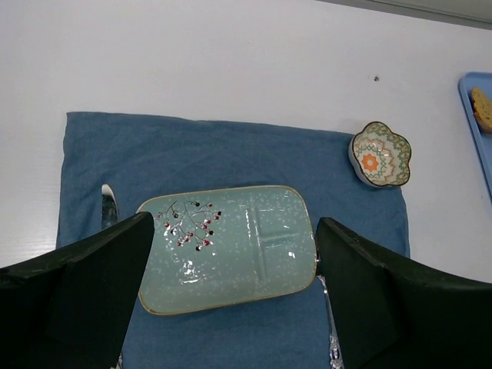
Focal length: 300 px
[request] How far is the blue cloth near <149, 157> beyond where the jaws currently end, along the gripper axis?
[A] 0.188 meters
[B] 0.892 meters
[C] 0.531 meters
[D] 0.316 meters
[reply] A
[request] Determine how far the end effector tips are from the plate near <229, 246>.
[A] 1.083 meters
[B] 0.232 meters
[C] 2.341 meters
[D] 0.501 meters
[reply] B
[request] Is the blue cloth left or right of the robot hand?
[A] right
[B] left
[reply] B
